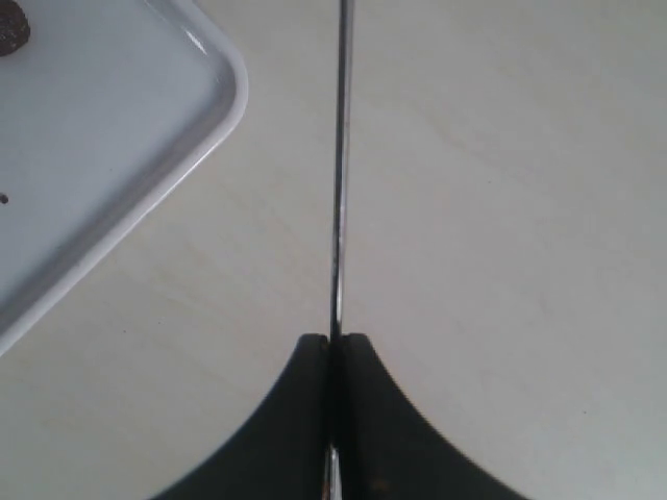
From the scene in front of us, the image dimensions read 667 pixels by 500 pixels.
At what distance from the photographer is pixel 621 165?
257 mm

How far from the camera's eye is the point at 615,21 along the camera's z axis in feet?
0.85

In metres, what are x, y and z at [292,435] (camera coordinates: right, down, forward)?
(-0.006, 0.030, 0.076)

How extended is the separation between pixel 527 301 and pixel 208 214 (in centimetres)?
16.3

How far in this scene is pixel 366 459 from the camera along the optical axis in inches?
2.75

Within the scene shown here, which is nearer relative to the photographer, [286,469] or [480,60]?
[286,469]

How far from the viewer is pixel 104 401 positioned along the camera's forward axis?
24.9cm

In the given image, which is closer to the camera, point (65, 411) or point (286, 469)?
point (286, 469)

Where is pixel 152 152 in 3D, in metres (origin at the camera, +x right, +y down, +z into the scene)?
(-0.087, -0.038, 0.252)

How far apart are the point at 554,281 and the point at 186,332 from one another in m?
0.18

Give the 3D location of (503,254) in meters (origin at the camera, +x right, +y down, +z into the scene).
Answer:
(0.085, 0.012, 0.255)

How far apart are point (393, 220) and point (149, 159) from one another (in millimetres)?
123

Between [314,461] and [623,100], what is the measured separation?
25.9cm

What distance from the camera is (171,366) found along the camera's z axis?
0.820 ft

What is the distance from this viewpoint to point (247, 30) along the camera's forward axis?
25.6 cm

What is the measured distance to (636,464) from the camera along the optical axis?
0.828 feet

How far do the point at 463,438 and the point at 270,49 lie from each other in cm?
21.3

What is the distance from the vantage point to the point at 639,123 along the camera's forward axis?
258 mm

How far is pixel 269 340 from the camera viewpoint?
0.25 metres

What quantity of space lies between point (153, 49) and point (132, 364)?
0.15 m

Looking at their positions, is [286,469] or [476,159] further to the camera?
[476,159]
